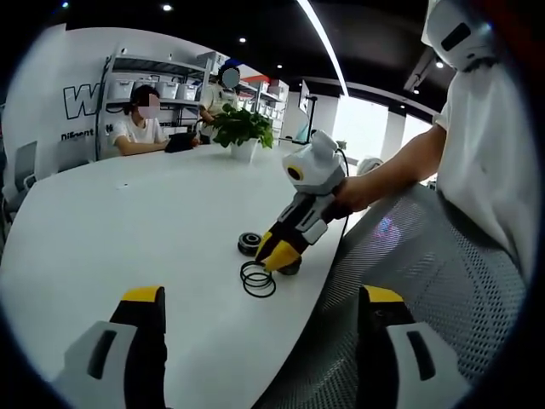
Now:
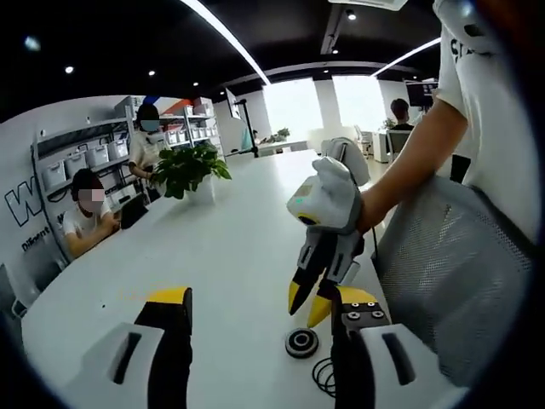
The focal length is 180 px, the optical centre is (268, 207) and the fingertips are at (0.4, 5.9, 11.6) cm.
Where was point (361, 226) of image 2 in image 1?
[338, 195]
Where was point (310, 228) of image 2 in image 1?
[298, 191]
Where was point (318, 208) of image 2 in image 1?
[305, 164]
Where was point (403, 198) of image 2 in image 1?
[384, 195]
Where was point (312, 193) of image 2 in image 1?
[303, 152]
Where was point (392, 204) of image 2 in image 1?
[374, 196]
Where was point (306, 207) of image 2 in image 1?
[295, 160]
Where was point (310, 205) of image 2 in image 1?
[298, 160]
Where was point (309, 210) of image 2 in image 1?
[297, 163]
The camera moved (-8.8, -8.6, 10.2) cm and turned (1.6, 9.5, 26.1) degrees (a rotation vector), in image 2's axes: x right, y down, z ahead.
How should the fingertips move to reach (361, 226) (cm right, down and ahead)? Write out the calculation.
In image 1: (338, 195)
Lens distortion: too large to triangulate
Estimated depth ≈ 22.7 cm
Right of the camera ≈ 12.9 cm
Down from the camera ≈ 2.6 cm
Offset = (right, down, depth) − fingertips = (12.9, 2.6, 22.7) − (0.4, 5.9, 11.6) = (12.5, -3.3, 11.1) cm
Between the fingers? no
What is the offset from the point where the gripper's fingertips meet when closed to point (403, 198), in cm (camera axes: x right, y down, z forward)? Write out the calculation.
In image 1: (384, 195)
Lens distortion: too large to triangulate
Estimated depth ≈ 23.0 cm
Right of the camera ≈ 21.5 cm
Down from the camera ≈ -1.5 cm
Offset = (right, down, depth) − fingertips = (21.5, -1.5, 23.0) − (0.4, 5.9, 11.6) = (21.1, -7.4, 11.4) cm
Between the fingers? no
